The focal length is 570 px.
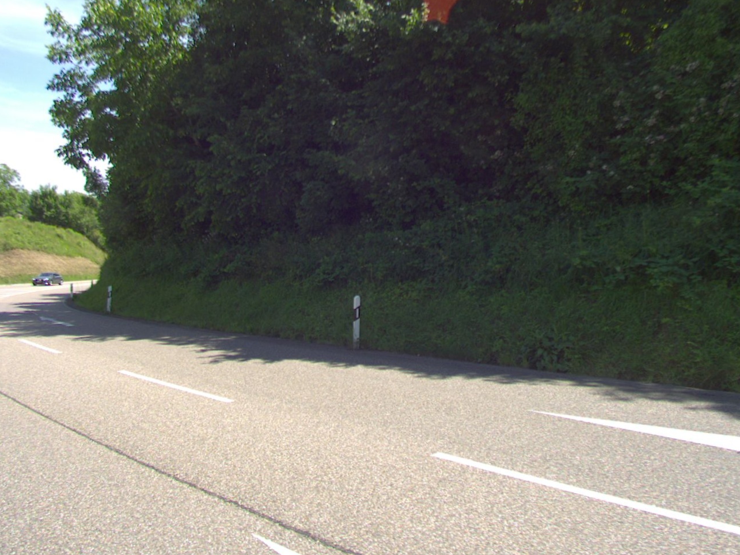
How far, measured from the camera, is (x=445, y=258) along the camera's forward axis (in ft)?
41.8

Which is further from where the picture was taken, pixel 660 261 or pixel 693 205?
pixel 693 205

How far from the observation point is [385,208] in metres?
16.0

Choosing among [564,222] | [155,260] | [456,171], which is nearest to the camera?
[564,222]

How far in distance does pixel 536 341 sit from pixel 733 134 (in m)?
4.99

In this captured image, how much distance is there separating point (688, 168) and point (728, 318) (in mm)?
3540

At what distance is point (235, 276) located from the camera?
17579 millimetres

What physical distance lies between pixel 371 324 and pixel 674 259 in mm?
5899

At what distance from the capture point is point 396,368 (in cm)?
1086

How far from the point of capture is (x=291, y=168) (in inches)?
734

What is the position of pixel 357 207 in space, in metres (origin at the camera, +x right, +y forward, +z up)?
(-0.40, 17.93, 2.13)

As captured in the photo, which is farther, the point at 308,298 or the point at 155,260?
the point at 155,260

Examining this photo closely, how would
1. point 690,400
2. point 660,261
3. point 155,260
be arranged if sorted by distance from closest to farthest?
point 690,400 < point 660,261 < point 155,260

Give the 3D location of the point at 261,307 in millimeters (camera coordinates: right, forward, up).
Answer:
(-3114, 16170, -843)

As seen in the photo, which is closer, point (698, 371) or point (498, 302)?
point (698, 371)

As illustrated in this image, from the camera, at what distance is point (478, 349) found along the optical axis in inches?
416

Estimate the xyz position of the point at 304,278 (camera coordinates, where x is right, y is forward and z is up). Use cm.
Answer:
(-187, 1611, -4)

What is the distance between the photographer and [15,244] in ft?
226

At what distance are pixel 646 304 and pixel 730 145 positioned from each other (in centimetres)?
353

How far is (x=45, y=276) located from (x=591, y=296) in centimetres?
7405

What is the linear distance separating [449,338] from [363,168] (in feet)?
20.1

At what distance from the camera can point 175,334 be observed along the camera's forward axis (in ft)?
55.8

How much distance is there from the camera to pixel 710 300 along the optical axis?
30.1ft
